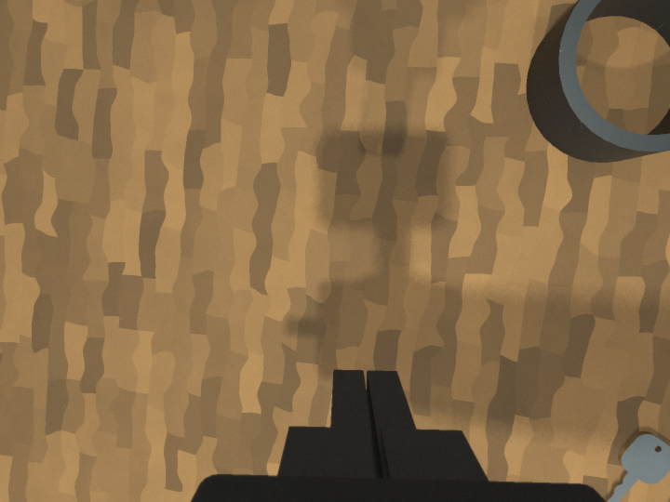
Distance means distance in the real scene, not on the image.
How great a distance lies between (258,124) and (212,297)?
11.8 centimetres

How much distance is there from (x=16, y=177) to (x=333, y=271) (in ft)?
0.750

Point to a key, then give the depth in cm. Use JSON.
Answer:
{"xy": [641, 463], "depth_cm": 26.9}

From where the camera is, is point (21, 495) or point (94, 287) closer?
point (94, 287)

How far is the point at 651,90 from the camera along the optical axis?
25.3 cm

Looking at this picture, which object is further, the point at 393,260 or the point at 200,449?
the point at 200,449

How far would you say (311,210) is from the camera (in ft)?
0.918

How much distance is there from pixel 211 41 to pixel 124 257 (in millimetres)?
154

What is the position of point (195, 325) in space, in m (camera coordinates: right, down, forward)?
(-0.095, 0.051, 0.295)

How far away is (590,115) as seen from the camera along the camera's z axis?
21.3cm

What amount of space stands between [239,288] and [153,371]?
0.086 meters

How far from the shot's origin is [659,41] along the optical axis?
0.821 feet

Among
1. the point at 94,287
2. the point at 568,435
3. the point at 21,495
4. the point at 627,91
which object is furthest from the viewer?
the point at 21,495

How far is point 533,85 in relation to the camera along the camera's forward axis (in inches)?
9.75

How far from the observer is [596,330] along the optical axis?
0.268m

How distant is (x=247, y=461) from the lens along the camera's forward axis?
0.300 m

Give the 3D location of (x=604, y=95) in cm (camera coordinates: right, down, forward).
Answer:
(15.9, -9.2, 25.6)

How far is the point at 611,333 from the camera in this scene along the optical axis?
10.52 inches
